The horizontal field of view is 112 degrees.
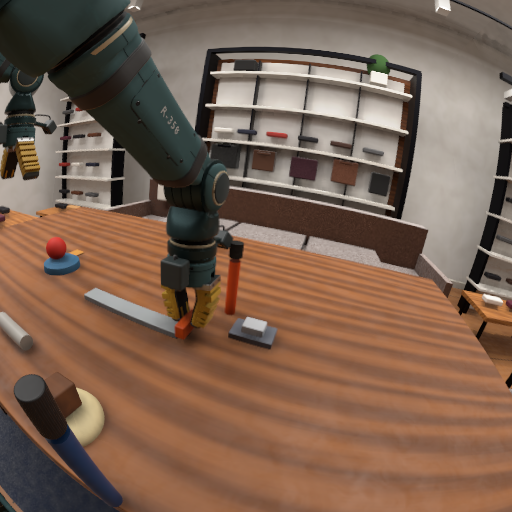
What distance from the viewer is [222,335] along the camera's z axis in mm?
414

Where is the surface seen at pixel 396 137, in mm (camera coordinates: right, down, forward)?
(1449, -1222, 2247)

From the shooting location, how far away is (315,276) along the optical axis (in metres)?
0.695

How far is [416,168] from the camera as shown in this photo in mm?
2711

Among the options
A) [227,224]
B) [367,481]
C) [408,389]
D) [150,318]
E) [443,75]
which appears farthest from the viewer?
[443,75]

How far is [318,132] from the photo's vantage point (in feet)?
8.084

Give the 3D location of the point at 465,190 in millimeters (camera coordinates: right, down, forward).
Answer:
(2722, -851, 2574)

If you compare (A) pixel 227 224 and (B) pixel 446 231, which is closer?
(A) pixel 227 224

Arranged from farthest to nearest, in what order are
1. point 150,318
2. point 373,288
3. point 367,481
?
point 373,288 → point 150,318 → point 367,481

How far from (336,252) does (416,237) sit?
705mm

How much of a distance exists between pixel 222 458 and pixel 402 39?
13.339 ft

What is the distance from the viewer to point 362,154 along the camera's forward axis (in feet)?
7.908

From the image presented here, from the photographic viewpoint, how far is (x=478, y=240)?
2.687 meters

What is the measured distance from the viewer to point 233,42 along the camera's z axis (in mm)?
2775

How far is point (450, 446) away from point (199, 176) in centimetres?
46.6

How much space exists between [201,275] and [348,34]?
3730mm

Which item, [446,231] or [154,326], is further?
[446,231]

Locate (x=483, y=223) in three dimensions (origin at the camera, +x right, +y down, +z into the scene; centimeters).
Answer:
(308.9, -44.1, 260.1)

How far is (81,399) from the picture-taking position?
0.218m

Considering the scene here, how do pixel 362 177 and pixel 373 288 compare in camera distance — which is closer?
pixel 373 288

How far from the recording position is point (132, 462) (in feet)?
0.604

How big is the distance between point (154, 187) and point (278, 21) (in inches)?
111.36

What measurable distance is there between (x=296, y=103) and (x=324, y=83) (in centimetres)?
38.2
